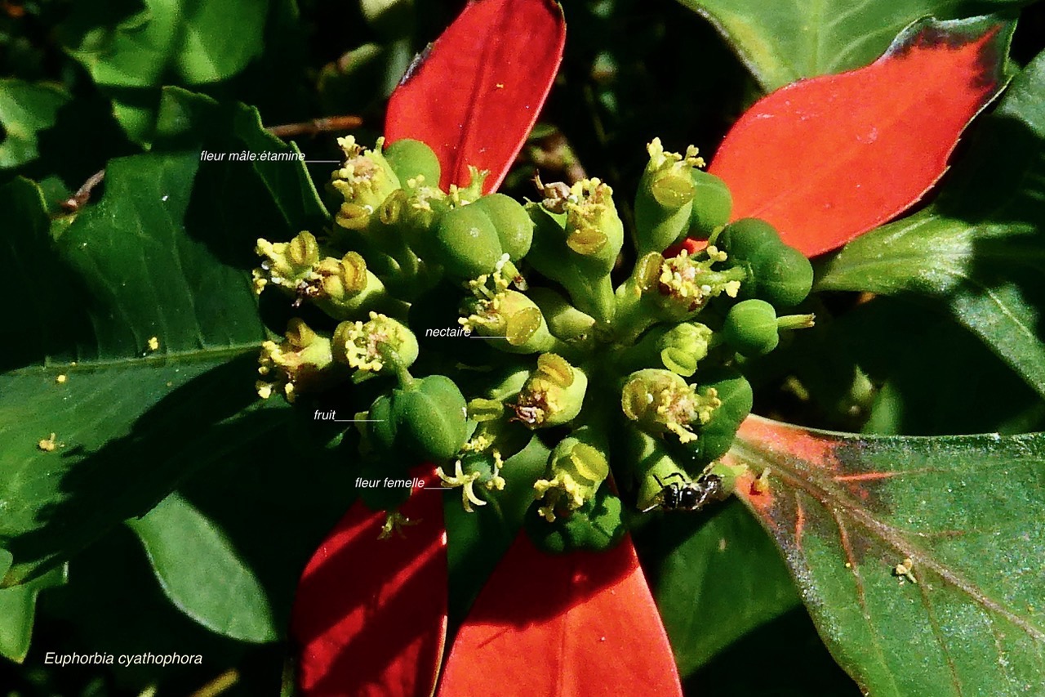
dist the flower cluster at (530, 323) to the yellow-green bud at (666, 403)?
0.9 cm

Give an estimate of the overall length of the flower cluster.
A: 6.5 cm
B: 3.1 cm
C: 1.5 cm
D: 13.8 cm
B

